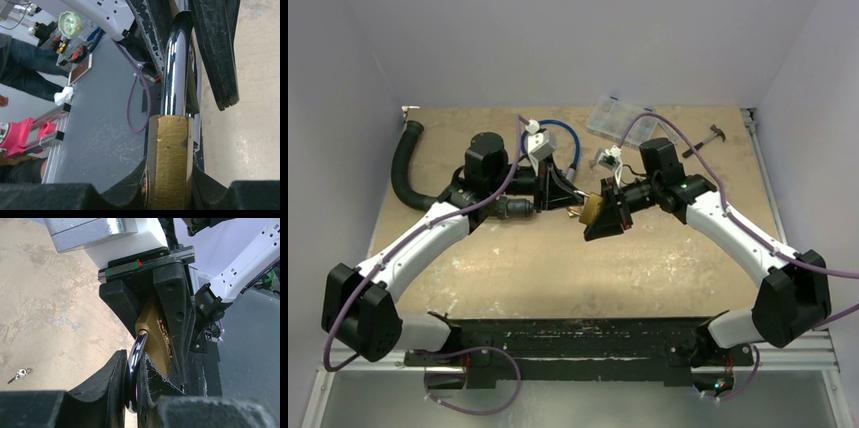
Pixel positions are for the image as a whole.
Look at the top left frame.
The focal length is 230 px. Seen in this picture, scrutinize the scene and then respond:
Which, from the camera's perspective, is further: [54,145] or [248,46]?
[54,145]

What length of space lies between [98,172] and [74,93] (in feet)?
1.31

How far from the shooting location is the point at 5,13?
1.15m

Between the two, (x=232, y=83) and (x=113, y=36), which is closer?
(x=232, y=83)

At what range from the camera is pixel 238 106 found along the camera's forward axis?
0.38 m

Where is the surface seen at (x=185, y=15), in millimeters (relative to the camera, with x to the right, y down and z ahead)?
(16, -32, 79)

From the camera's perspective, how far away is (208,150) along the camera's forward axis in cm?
38.9

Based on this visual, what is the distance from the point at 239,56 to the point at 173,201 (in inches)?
16.15

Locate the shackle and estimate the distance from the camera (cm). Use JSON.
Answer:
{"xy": [175, 66], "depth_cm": 7.7}

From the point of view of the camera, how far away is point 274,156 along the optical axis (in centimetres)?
30.2

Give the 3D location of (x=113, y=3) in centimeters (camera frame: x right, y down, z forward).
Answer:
(-4.7, -18.8, 42.7)

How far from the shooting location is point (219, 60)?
0.07m

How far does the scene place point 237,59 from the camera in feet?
1.36

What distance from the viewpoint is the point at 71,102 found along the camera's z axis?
34.88 inches

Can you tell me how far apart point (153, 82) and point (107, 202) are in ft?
1.71

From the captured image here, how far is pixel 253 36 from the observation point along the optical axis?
0.41m

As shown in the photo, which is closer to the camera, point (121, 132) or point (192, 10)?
point (192, 10)

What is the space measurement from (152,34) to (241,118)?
33.3cm
